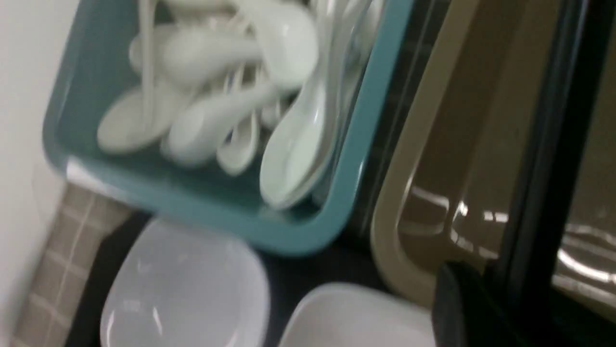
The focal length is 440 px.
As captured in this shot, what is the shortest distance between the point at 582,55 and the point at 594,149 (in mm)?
201

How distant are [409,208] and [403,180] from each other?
0.048 ft

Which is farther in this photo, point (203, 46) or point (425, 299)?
point (203, 46)

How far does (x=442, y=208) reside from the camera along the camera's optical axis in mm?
252

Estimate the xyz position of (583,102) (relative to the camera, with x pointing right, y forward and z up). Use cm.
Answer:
(5.7, 9.4, 1.7)

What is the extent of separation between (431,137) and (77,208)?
328 mm

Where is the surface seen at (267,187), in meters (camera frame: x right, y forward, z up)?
(-0.030, 0.271, -0.004)

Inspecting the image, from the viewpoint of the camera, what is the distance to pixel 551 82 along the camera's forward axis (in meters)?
0.096

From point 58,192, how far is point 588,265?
1.344 feet

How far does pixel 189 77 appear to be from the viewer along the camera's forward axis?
31.6cm

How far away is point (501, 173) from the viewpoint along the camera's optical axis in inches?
10.39

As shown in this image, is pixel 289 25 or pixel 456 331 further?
pixel 289 25

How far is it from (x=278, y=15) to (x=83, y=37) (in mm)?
141

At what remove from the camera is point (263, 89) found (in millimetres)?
296

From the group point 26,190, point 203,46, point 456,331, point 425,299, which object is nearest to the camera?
point 456,331

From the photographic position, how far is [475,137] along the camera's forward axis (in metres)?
0.273

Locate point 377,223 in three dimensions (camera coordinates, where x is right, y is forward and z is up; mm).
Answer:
(31, 221, -21)

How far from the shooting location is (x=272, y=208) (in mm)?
265

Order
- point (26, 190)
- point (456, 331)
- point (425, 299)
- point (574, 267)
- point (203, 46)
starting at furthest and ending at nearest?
point (26, 190) → point (203, 46) → point (574, 267) → point (425, 299) → point (456, 331)

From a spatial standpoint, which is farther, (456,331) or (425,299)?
(425,299)

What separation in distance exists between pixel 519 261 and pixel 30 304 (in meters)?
0.434

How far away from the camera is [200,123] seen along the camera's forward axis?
0.300 m

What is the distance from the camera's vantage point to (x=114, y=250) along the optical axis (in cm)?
34.3
